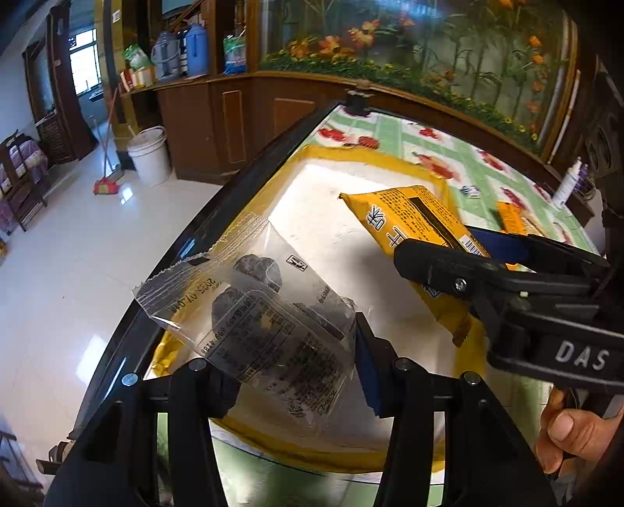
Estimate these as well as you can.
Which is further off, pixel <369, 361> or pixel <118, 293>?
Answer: Comparing pixel <369, 361> with pixel <118, 293>, the object at greater depth is pixel <118, 293>.
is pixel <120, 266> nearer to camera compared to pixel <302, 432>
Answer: No.
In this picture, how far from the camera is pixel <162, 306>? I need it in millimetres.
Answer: Along the camera's viewing axis, pixel <162, 306> is 68 mm out.
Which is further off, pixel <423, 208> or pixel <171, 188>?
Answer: Between pixel <423, 208> and pixel <171, 188>, the more distant from the lens is pixel <171, 188>.
